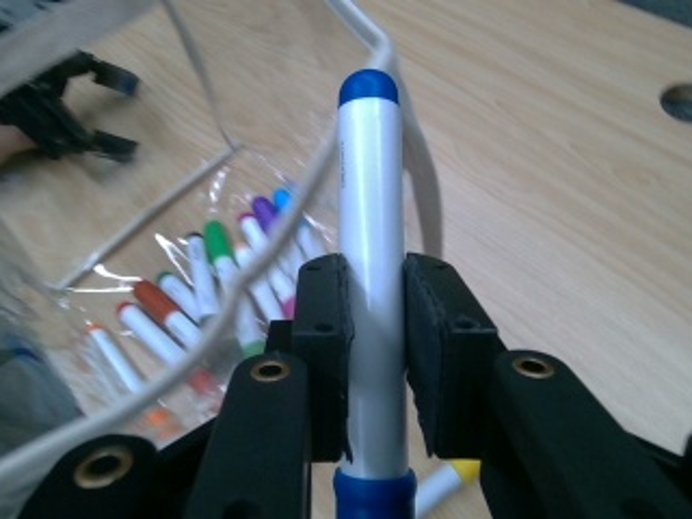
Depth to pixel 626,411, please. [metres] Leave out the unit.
0.288
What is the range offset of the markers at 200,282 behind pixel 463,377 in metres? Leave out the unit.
0.264
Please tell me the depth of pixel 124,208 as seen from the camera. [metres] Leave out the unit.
0.407
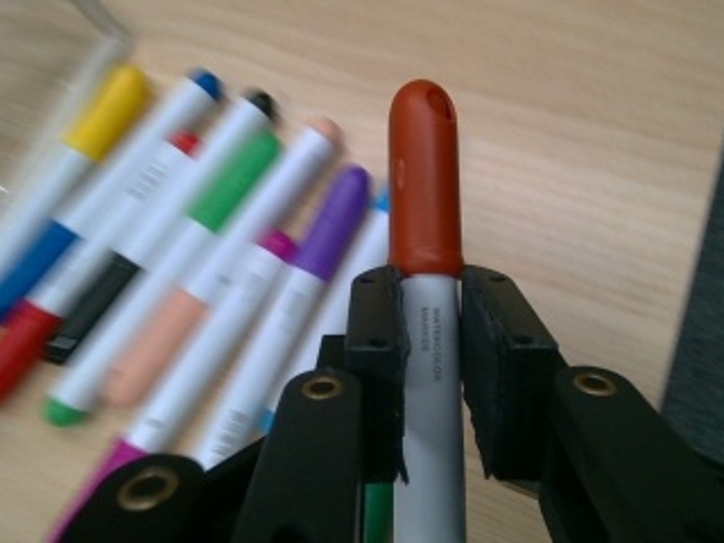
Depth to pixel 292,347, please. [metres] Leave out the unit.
0.179
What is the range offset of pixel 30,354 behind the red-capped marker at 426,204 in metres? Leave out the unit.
0.077
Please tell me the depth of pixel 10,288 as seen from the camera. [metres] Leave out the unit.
0.198
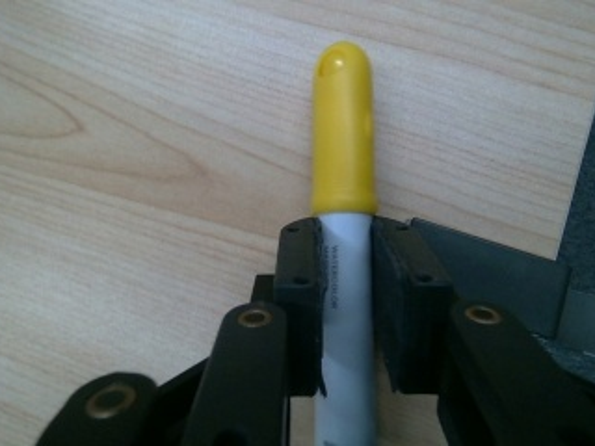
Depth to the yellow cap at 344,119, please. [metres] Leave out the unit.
0.089
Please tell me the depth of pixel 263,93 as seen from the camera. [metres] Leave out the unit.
0.121
